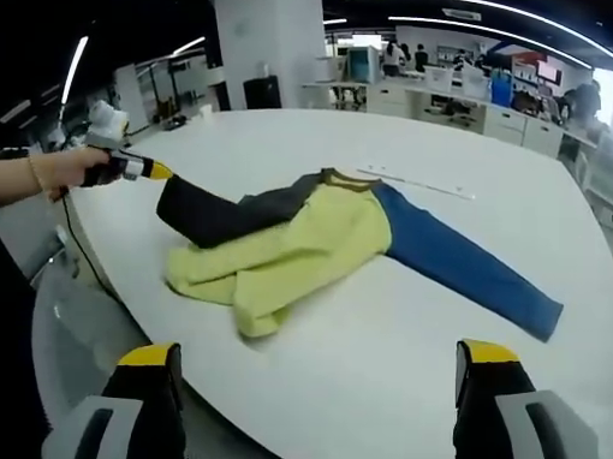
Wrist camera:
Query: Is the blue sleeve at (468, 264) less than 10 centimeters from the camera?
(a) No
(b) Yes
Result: (a) No
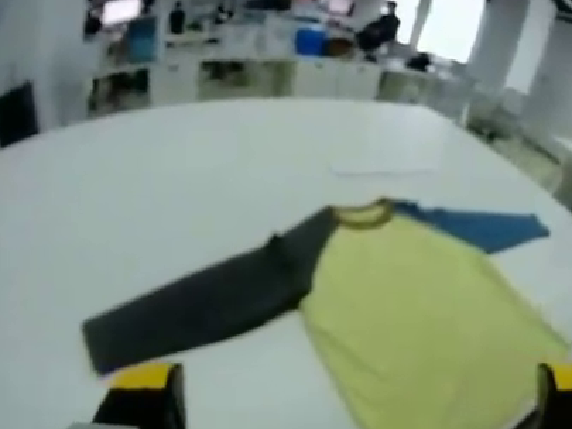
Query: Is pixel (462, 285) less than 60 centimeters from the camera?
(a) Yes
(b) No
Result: (a) Yes
